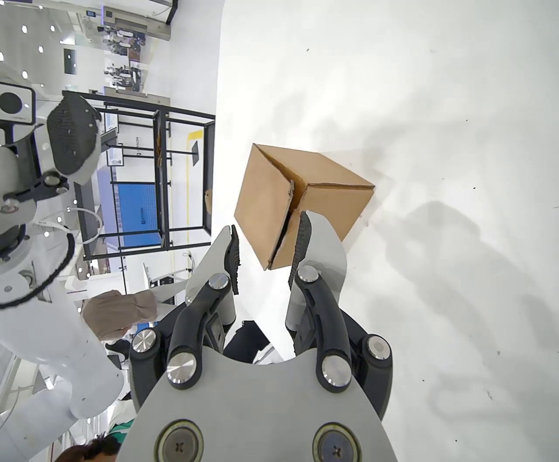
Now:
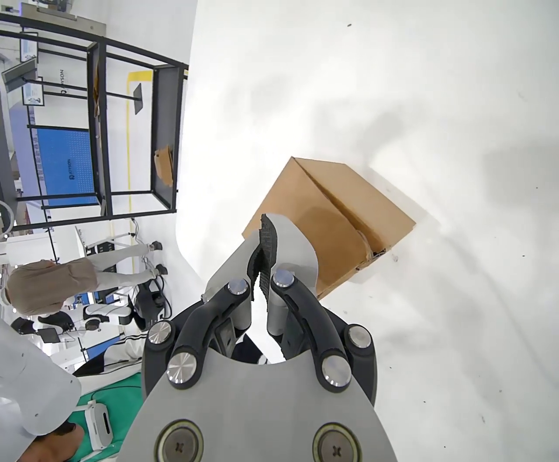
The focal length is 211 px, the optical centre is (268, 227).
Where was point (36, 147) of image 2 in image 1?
[117, 200]
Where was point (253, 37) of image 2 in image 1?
[252, 79]
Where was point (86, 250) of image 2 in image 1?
[150, 284]
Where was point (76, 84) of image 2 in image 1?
[147, 146]
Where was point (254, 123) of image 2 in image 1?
[257, 142]
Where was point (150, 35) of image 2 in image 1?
[202, 102]
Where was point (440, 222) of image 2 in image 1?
[396, 181]
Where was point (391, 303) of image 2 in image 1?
[372, 272]
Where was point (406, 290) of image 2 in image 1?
[382, 255]
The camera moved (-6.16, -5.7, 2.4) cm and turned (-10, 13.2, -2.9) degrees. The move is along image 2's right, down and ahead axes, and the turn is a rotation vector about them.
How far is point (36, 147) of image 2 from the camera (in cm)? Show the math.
Match in image 1: (117, 200)
Lens distortion: too large to triangulate
Depth by eye ≈ 244.6 cm
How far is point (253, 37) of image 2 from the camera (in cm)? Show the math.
Match in image 1: (252, 79)
Lens distortion: too large to triangulate
Depth by eye ≈ 24.0 cm
